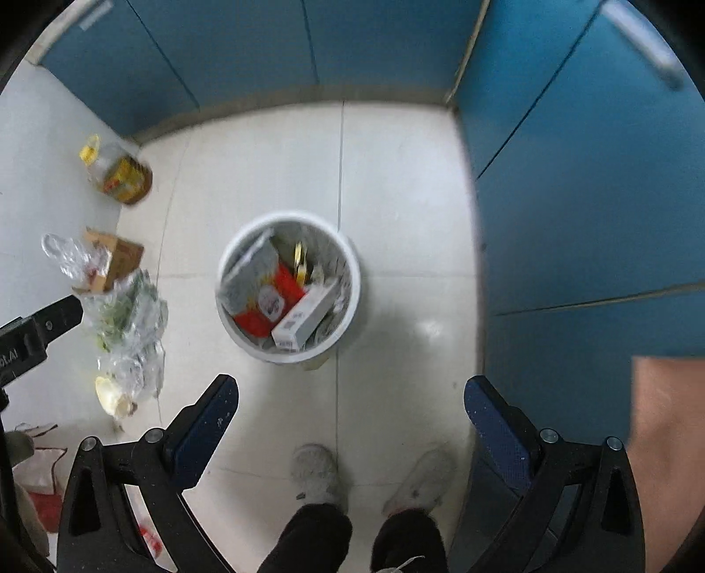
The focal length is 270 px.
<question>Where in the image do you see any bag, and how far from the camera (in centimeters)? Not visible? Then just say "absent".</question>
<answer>(270, 299), 50.4 cm</answer>
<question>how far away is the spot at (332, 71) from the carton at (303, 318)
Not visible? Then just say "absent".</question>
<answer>69.1 cm.</answer>
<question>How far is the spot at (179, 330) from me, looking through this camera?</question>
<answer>68.9 cm.</answer>
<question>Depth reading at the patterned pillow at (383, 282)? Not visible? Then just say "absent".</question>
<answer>absent</answer>
